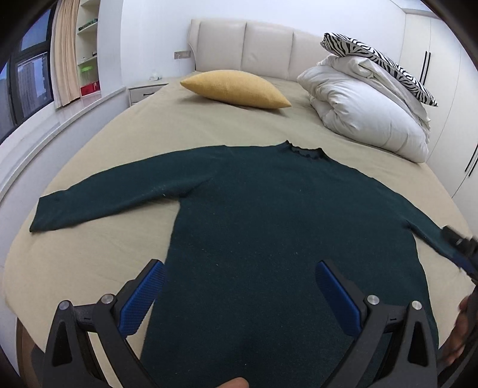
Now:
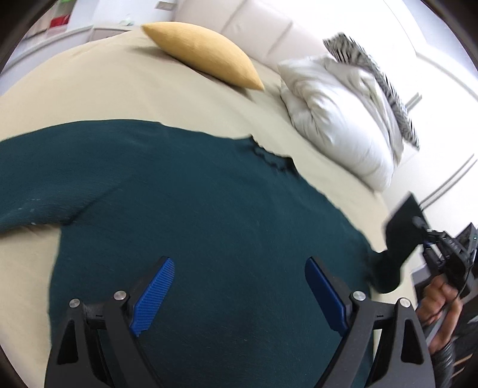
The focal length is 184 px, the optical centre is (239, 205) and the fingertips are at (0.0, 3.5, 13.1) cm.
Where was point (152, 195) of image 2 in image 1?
[231, 180]
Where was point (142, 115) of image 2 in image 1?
[211, 143]
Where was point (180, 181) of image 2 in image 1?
[246, 171]
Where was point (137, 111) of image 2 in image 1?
[208, 141]
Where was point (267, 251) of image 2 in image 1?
[307, 203]
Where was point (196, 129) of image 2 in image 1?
[249, 145]
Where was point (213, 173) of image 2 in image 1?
[265, 165]
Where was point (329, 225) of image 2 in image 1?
[363, 189]
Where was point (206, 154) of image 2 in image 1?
[258, 156]
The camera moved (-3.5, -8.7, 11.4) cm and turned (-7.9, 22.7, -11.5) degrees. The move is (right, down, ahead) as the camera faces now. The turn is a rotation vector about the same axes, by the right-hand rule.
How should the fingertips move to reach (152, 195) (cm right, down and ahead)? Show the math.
In image 1: (231, 180)
Lens distortion: small
With the camera's turn undone = (231, 180) rotated by (7.9, -22.7, 11.5) degrees = (160, 140)
Shift in y = 140 − 195 = -55 px
Pixels from centre = 140 − 205 = -65 px
Depth = (focal length × move down − pixels from centre × move ahead) / shift = (184 × (-8.7) − (-65) × 11.4) / (-55) = (-1600.8 − (-741)) / (-55) = -859.8 / (-55) = 15.6 cm
Right of the camera ≈ -8.1 cm
Down from the camera ≈ -0.9 cm
From the fingertips = (right, down, depth) − fingertips = (-8.1, -0.9, 15.6) − (0.0, 3.5, 13.1) = (-8.1, -4.4, 2.5) cm
Would closing now pinch that exact spot? no
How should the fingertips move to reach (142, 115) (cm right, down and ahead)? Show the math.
In image 1: (211, 143)
Lens distortion: too large to triangulate
Depth ≈ 20.0 cm
Right of the camera ≈ -13.2 cm
Down from the camera ≈ -12.2 cm
From the fingertips = (right, down, depth) − fingertips = (-13.2, -12.2, 20.0) − (0.0, 3.5, 13.1) = (-13.2, -15.7, 6.9) cm
Would closing now pinch that exact spot? no
